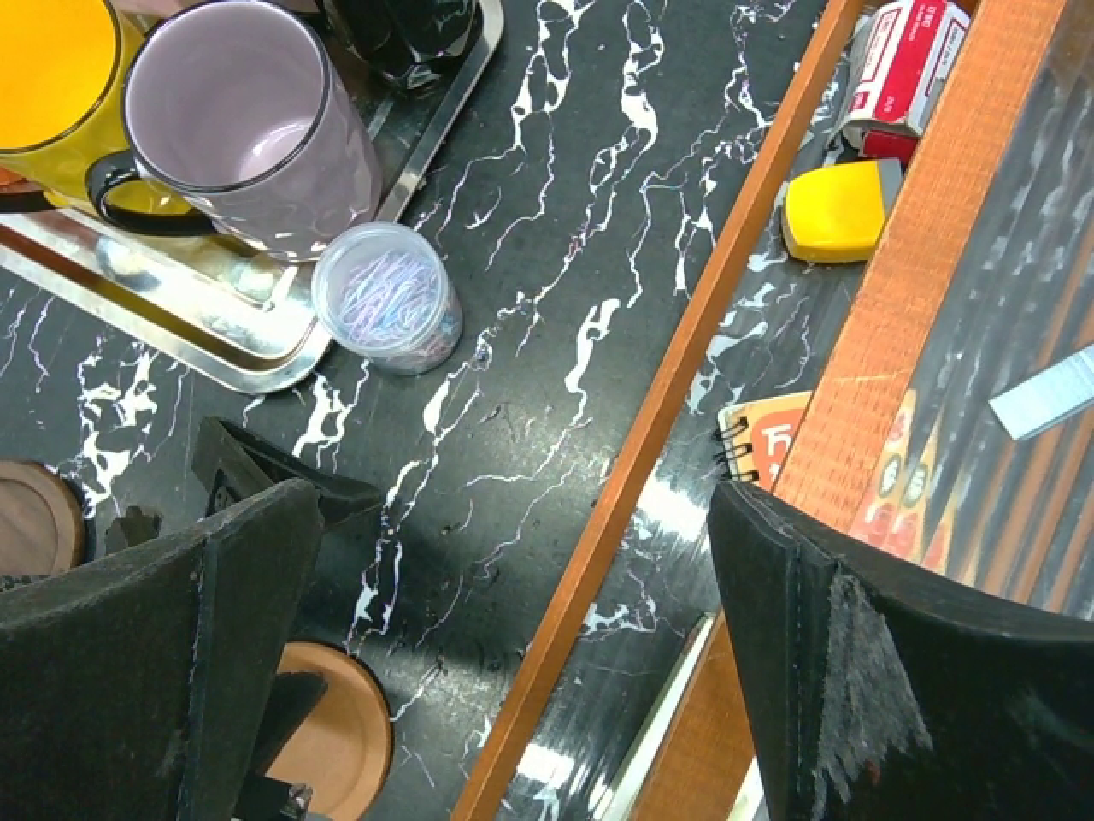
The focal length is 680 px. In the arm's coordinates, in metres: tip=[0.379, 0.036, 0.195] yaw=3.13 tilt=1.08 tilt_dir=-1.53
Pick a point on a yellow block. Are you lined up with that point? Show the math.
Yellow block: pixel (838, 206)
Where the gripper would land if lowered straight down: (559, 524)
Offset right in the picture ≈ 0.134 m
Offset up in the picture ≈ 0.144 m
Picture right, in the arm's axes = (cos(yaw), sin(yaw)) = (cos(3.13), sin(3.13)) = (-1.000, 0.012)
Picture up, in the arm's axes = (-sin(yaw), cos(yaw)) = (-0.012, -1.000)
Move = offset right · picture right + offset up · picture up = 0.134 · (-1.000, 0.012) + 0.144 · (-0.012, -1.000) = (-0.136, -0.142) m
Goal = tip + move = (0.379, 0.036) + (-0.136, -0.142) = (0.243, -0.106) m
Length of the move = √((-0.136)² + (-0.142)²) = 0.197 m
Lined up (within 0.02 m)? 0.197 ≥ 0.02, so no
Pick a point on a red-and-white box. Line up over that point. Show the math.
Red-and-white box: pixel (906, 50)
Where the gripper would land if lowered straight down: (559, 524)
Offset right in the picture ≈ 0.167 m
Offset up in the picture ≈ 0.212 m
Picture right, in the arm's axes = (cos(yaw), sin(yaw)) = (cos(3.13), sin(3.13)) = (-1.000, 0.012)
Picture up, in the arm's axes = (-sin(yaw), cos(yaw)) = (-0.012, -1.000)
Move = offset right · picture right + offset up · picture up = 0.167 · (-1.000, 0.012) + 0.212 · (-0.012, -1.000) = (-0.170, -0.210) m
Goal = tip + move = (0.379, 0.036) + (-0.170, -0.210) = (0.209, -0.174) m
Length of the move = √((-0.170)² + (-0.210)²) = 0.270 m
Lined up to begin with (within 0.02 m)? 0.270 ≥ 0.02, so no
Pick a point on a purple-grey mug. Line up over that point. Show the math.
Purple-grey mug: pixel (241, 118)
Where the gripper would land if lowered straight down: (559, 524)
Offset right in the picture ≈ -0.154 m
Offset up in the picture ≈ 0.200 m
Picture right, in the arm's axes = (cos(yaw), sin(yaw)) = (cos(3.13), sin(3.13)) = (-1.000, 0.012)
Picture up, in the arm's axes = (-sin(yaw), cos(yaw)) = (-0.012, -1.000)
Move = offset right · picture right + offset up · picture up = -0.154 · (-1.000, 0.012) + 0.200 · (-0.012, -1.000) = (0.152, -0.202) m
Goal = tip + move = (0.379, 0.036) + (0.152, -0.202) = (0.531, -0.166) m
Length of the move = √(0.152² + (-0.202)²) = 0.253 m
Lined up to begin with (within 0.02 m)? 0.253 ≥ 0.02, so no
